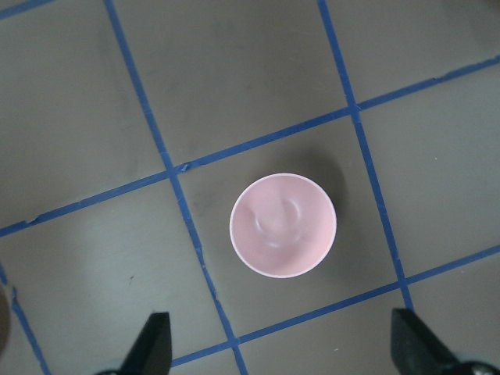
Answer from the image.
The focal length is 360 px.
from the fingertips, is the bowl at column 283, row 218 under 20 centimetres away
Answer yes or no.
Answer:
no
